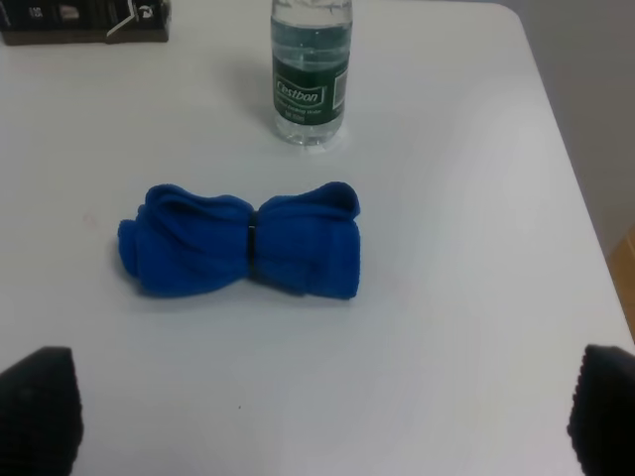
To line up with the rolled blue cloth at (245, 241), the gripper must shift left.
The remaining forward travel before the fingers are even with the rolled blue cloth at (245, 241) is 27 centimeters.
